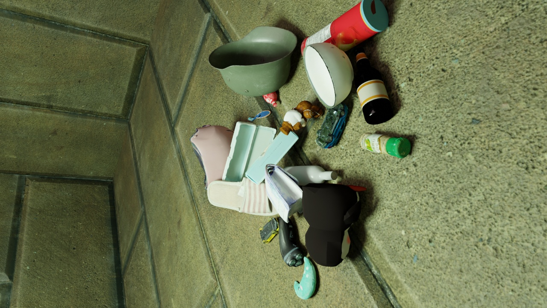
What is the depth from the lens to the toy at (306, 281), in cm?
100.5
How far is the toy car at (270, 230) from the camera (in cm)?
116.8
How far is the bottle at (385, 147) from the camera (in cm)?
81.5
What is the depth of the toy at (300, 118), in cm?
103.0
